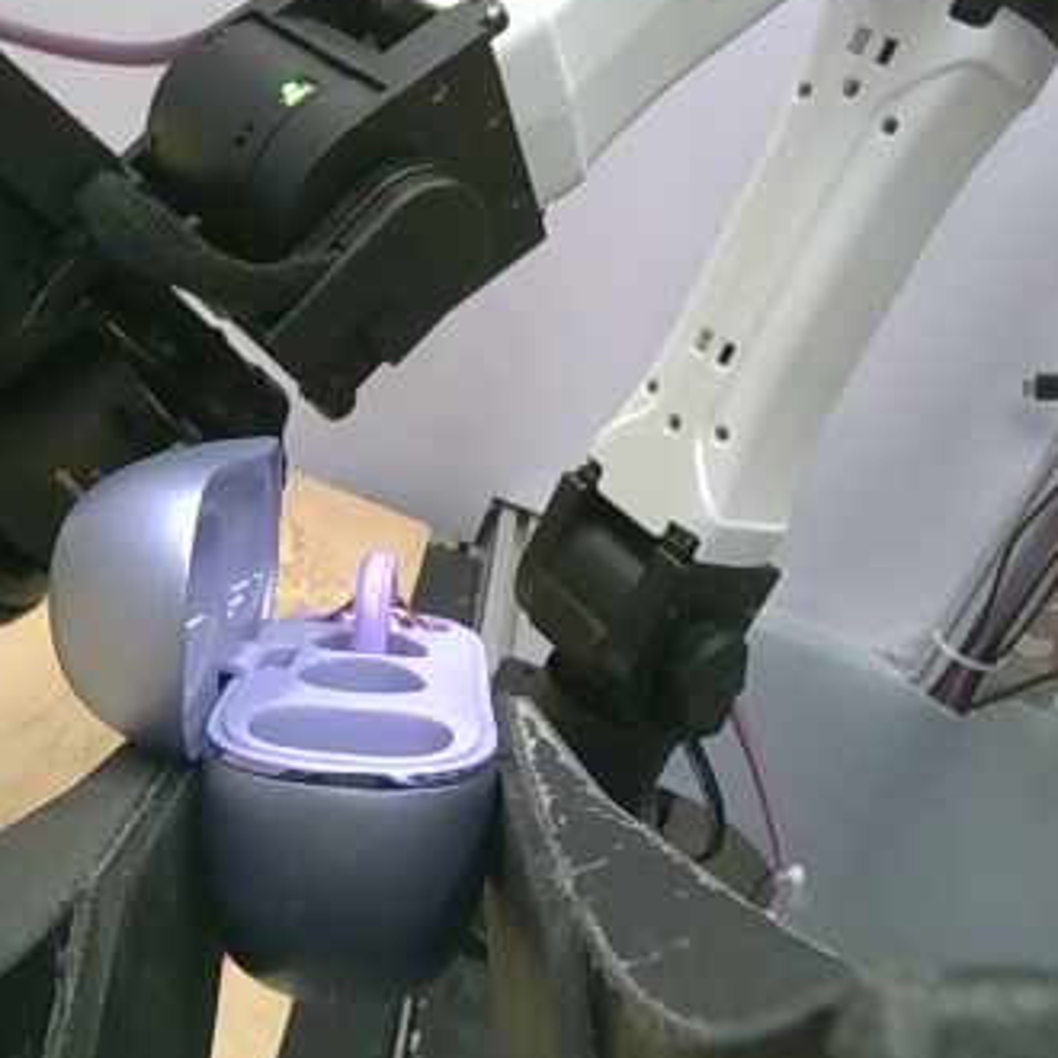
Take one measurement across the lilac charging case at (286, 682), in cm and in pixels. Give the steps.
Real span ≈ 5.2 cm
Edge pixels: (155, 460), (449, 956)
Span in pixels = √((449 - 155)² + (956 - 460)²) = 577 px
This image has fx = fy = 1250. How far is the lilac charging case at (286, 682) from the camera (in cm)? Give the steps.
Depth = focal length × real span / span in pixels = 1250 × 5.2 / 577 = 11.3 cm
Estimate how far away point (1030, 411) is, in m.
0.724
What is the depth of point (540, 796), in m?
0.110
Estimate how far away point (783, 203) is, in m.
0.405
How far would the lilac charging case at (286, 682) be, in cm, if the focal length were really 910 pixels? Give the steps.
Depth = focal length × real span / span in pixels = 910 × 5.2 / 577 = 8.2 cm
